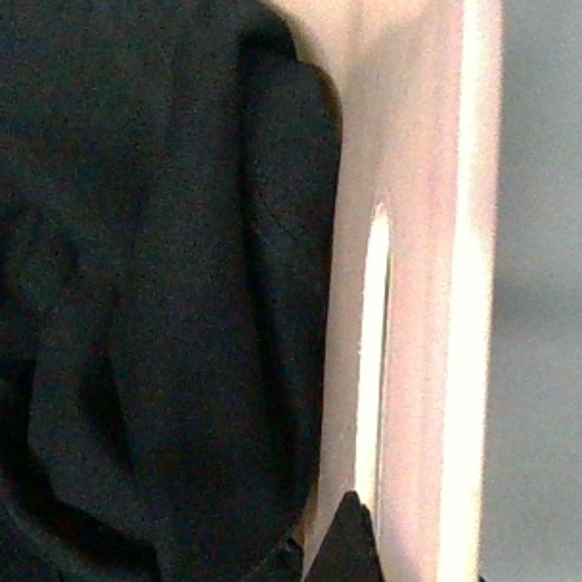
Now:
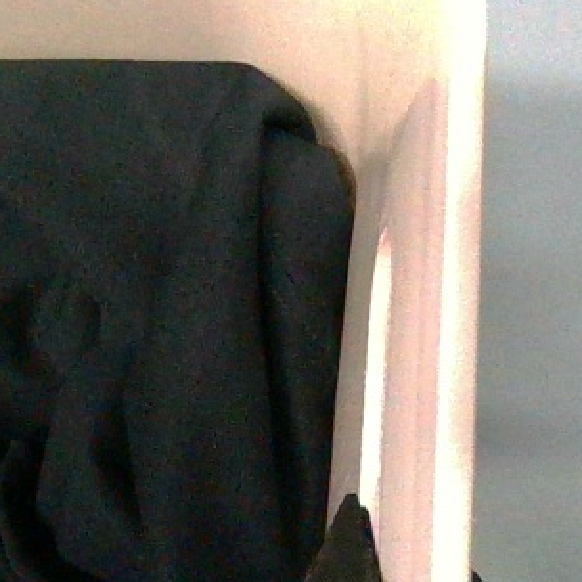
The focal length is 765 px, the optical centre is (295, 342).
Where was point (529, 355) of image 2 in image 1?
out of view
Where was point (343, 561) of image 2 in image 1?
on the gripper
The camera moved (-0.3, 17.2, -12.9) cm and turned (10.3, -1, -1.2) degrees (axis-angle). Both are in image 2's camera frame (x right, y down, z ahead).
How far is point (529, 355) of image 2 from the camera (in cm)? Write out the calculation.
In image 1: out of view, so can't triangulate
Estimated depth ≈ 40.0 cm
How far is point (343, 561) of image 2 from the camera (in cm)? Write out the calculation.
In image 1: it moves with the camera, so can't triangulate
Estimated depth ≈ 8.2 cm
